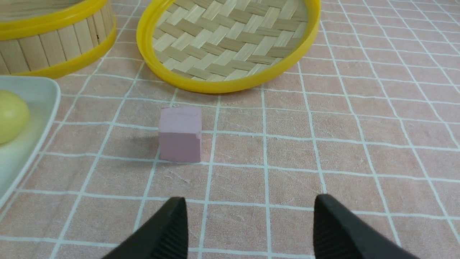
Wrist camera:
Question: Does moving the white plate near (37, 89) to the image centre require increasing its x-coordinate?
A) yes
B) no
Answer: A

Question: The steamer basket near (58, 32) lands on which side, right or left, if the image is flipped side-to-side?
A) right
B) left
Answer: A

